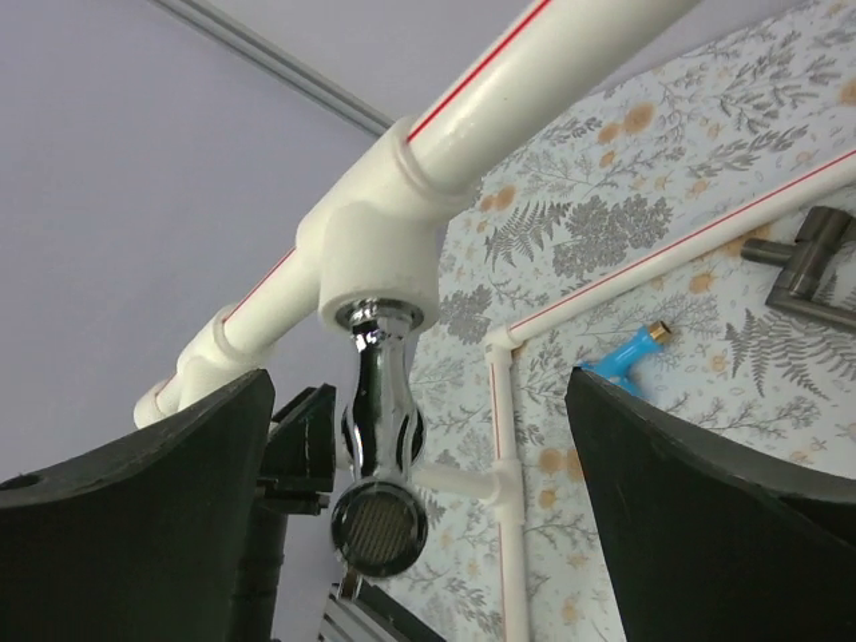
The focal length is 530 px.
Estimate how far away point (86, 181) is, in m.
0.635
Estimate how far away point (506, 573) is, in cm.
53.0
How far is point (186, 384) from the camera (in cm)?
26.5
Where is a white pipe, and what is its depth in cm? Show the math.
Pixel: (563, 46)
Endpoints: (511, 27), (572, 101)
Apparent span = √((572 − 511)² + (101 − 27)²) = 96 px
Actual span ≈ 2.3 cm
Depth = focal length × actual span / apparent span = 530 × 2.3 / 96 = 12.7 cm
